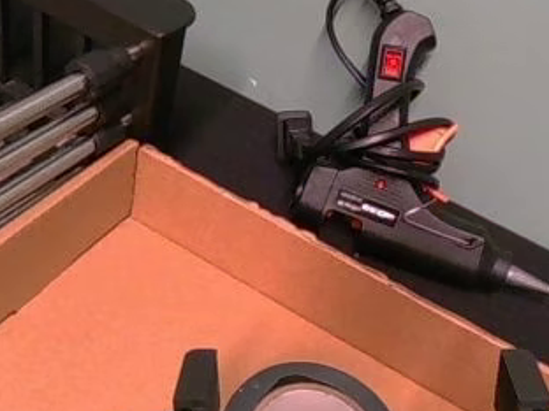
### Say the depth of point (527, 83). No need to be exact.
~30 cm

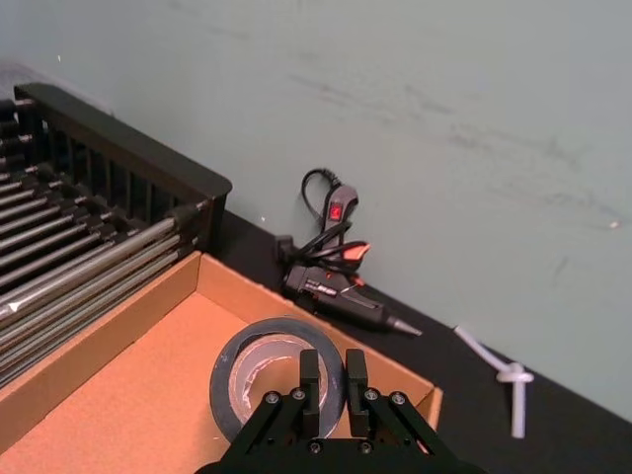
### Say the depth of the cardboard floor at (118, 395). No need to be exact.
~23 cm

